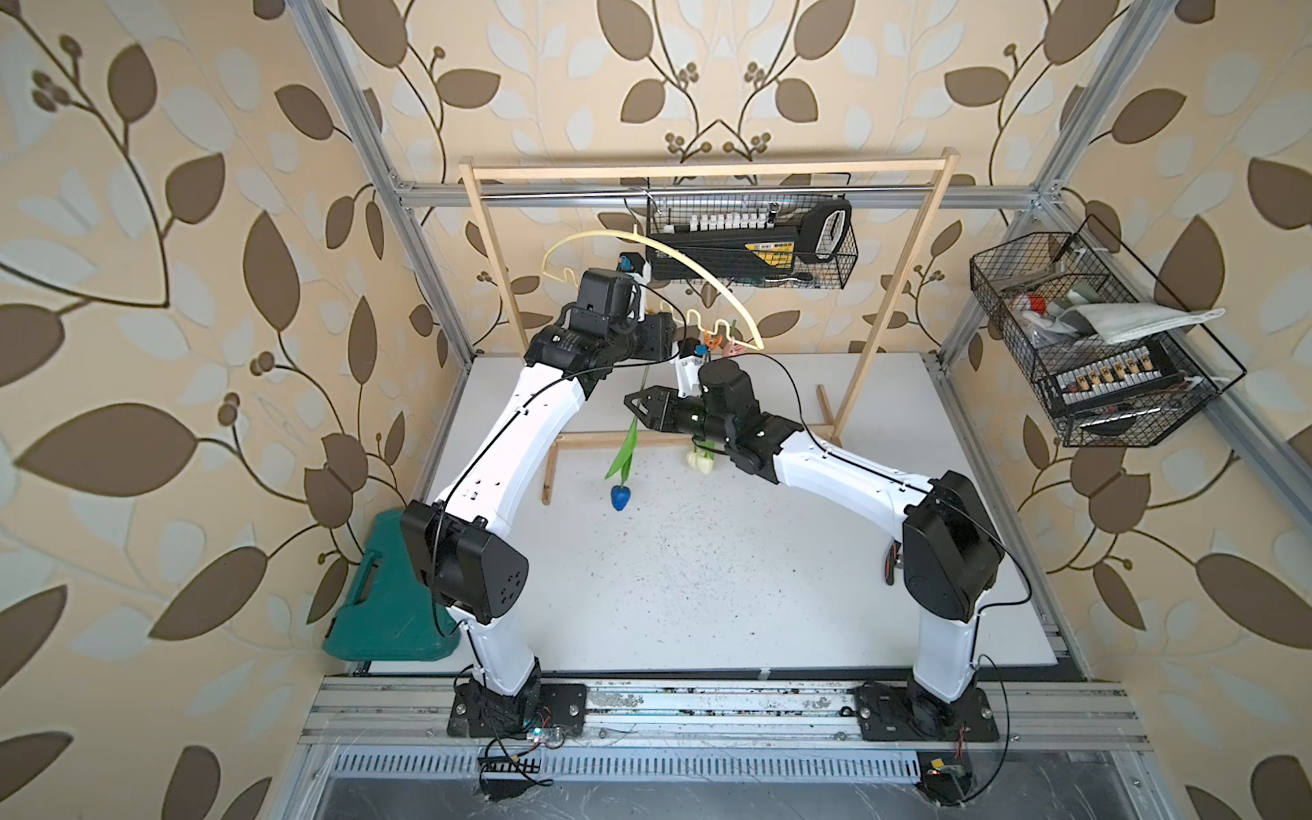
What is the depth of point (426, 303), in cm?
110.3
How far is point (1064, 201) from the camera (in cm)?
89.5
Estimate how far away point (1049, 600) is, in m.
0.911
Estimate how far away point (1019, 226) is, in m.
0.969
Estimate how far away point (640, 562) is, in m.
0.909
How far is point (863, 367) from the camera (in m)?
0.890
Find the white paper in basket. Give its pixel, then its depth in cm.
(1116, 321), 64.5 cm
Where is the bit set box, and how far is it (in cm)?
(1143, 368), 66.3 cm
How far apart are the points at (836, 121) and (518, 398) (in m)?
0.721
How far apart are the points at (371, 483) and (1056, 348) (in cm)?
112.8
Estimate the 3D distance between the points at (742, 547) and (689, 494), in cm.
14.4
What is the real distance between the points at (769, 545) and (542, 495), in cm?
44.1
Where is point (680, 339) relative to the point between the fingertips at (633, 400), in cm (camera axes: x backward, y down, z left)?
4.7, -9.4, -7.6
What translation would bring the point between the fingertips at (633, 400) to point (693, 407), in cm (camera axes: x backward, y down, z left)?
9.2, 1.1, -9.6
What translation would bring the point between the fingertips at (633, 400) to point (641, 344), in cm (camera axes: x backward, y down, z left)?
13.3, -7.6, -2.2
